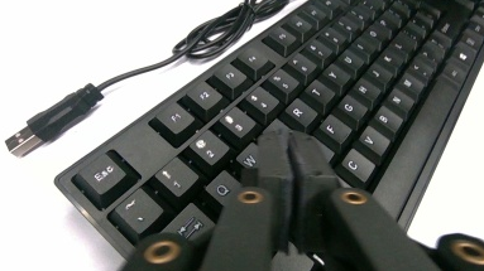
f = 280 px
- farther from viewpoint the USB plug at pixel <54, 120> vs the black keyboard at pixel <355, 73>: the black keyboard
